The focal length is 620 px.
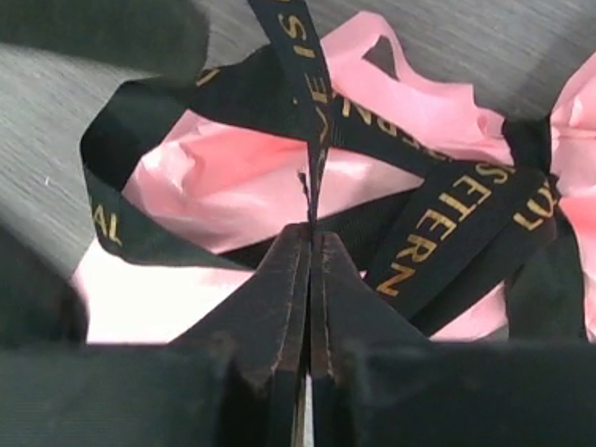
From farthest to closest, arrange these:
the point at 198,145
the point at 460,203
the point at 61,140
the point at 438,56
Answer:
the point at 61,140 > the point at 438,56 > the point at 198,145 > the point at 460,203

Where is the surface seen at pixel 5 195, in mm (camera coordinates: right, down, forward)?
(-141, -14, 302)

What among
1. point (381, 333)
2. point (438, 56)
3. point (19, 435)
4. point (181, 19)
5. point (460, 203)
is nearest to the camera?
point (19, 435)

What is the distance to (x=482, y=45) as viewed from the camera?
241 millimetres

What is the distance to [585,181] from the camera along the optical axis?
186 mm

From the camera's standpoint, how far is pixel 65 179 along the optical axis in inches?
11.55

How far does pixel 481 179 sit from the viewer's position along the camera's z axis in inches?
6.81

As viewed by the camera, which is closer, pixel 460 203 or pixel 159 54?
pixel 159 54

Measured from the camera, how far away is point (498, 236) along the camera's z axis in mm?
160

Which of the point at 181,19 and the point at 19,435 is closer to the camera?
the point at 19,435

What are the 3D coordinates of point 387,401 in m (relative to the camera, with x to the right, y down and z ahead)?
(0.005, 0.009, 0.033)

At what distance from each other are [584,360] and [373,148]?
0.152 m

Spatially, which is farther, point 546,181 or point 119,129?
point 119,129

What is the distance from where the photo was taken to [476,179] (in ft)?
0.568

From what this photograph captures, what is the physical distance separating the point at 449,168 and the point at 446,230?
0.076 ft

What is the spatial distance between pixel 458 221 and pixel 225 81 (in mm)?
91

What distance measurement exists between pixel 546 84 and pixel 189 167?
0.140 metres

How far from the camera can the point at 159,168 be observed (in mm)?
209

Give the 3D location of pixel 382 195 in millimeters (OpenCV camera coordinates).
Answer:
(26, -9, 188)

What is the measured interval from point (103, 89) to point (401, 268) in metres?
0.186

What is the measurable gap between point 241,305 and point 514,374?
0.217 feet

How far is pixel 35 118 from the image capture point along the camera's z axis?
0.296 meters

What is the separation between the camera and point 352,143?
18.2cm
